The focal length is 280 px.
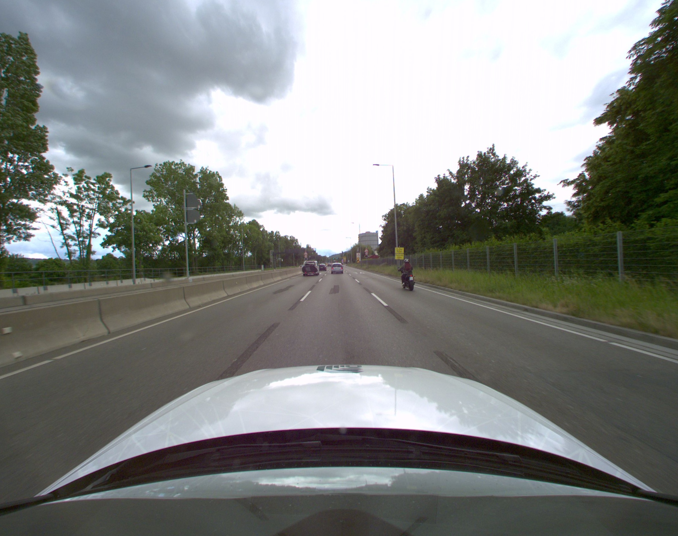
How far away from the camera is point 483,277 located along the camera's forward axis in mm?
13670

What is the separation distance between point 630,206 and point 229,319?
754 inches

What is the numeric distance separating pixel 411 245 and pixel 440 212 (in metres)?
21.8

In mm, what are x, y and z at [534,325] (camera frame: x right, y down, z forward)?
(4459, 1297, 6374)

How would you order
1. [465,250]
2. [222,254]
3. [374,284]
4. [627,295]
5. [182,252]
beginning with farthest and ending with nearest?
[222,254]
[182,252]
[465,250]
[374,284]
[627,295]

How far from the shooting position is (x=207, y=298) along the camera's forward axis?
11.4 m

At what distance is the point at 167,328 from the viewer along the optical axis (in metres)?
6.65

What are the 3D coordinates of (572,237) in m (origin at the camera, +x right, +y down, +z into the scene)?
(10.13, -1.34, 12.06)

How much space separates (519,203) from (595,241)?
1123 inches

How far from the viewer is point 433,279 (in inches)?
664

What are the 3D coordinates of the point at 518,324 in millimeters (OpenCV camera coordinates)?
(4149, 1295, 6478)

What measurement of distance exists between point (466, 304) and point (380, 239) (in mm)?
54269

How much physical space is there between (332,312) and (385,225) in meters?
59.0

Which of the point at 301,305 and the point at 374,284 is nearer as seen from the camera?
the point at 301,305

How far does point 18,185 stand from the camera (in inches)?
825

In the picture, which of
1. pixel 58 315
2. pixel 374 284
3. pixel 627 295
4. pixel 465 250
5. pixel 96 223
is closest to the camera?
pixel 58 315

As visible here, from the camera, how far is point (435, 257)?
91.3 ft

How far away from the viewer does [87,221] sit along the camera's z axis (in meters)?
27.7

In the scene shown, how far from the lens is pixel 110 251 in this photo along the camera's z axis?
33238 millimetres

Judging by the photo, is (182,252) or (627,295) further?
(182,252)

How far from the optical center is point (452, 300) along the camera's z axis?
10481mm

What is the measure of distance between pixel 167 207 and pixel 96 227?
23.2m

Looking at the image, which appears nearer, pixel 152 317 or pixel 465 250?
pixel 152 317
